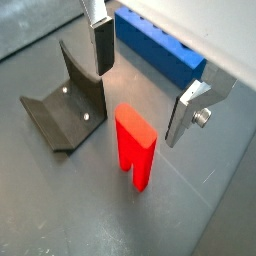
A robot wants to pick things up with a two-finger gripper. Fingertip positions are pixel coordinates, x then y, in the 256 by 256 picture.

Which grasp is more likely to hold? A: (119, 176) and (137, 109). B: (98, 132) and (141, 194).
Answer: A

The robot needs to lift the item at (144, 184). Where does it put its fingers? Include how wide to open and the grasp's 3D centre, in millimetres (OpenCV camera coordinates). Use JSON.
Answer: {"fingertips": [[110, 134], [159, 148]], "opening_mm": 62, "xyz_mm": [12, 12, 196]}

